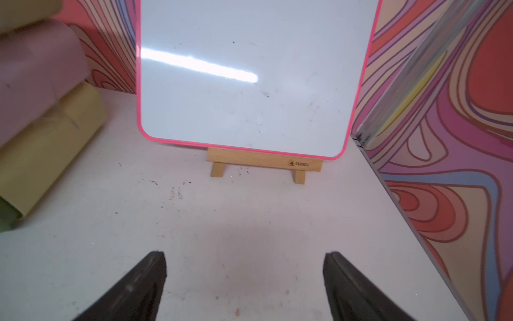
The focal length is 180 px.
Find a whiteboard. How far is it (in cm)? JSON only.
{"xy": [249, 78], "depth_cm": 27.1}
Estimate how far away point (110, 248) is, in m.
0.207
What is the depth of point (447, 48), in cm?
35.5
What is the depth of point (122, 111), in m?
0.364
